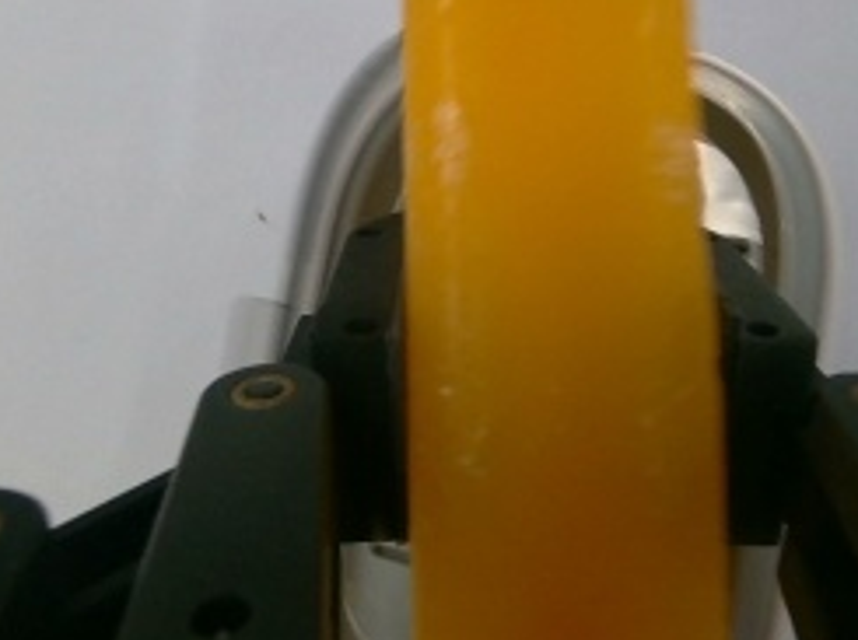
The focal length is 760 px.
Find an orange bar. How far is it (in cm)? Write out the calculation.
Location: (565, 389)
Endpoints: (408, 307), (710, 300)
Apparent span = sqrt((710 - 408)**2 + (307 - 300)**2) = 302 px
True span ~ 3.1 cm
Distance = focal length * true span / apparent span = 760 * 3.1 / 302 = 7.8 cm
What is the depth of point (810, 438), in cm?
7.7
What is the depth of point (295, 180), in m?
0.180
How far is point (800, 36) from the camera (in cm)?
17.4
